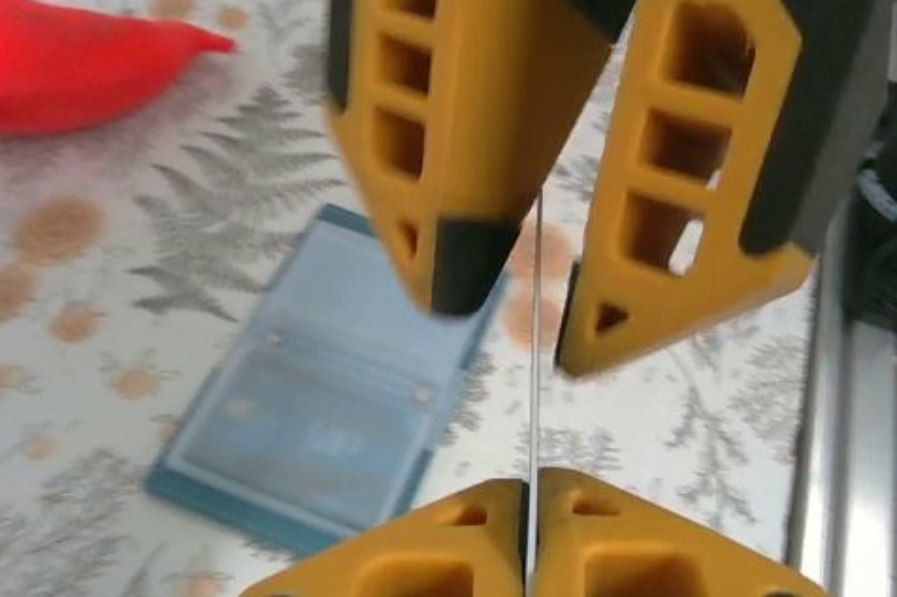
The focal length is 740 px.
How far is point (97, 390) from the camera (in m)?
0.319
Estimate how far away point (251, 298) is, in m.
0.355
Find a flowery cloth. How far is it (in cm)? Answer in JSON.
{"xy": [97, 264], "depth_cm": 35.5}
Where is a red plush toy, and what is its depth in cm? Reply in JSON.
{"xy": [14, 63], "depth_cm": 34.7}
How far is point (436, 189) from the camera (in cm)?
10.9
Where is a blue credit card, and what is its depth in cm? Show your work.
Location: (302, 445)
Opposite edges: (235, 344), (437, 442)
Size in pixels = sqrt((437 - 235)^2 + (442 - 344)^2) = 225 px
True size ≈ 10.2 cm
Distance from the camera = focal length * true size / size in pixels = 740 * 10.2 / 225 = 33.5 cm
